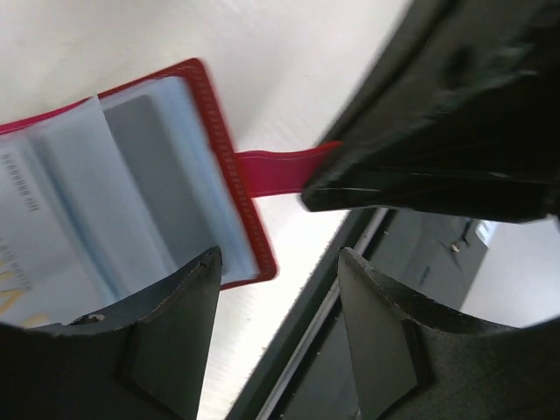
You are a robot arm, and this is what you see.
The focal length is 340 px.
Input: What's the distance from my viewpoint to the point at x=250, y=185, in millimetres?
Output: 143 millimetres
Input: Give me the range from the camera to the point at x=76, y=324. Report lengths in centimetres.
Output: 7.0 centimetres
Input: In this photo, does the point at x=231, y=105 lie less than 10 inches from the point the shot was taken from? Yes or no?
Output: yes
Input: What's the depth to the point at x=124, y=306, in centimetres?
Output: 8.4 centimetres
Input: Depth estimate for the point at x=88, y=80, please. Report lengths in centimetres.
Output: 15.5 centimetres
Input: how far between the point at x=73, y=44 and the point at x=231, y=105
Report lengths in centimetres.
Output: 7.7 centimetres
